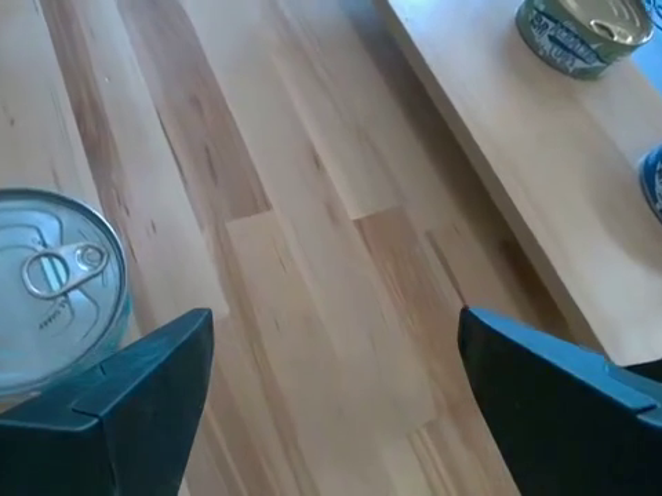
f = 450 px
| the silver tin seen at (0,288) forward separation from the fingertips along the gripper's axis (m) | 0.061 |
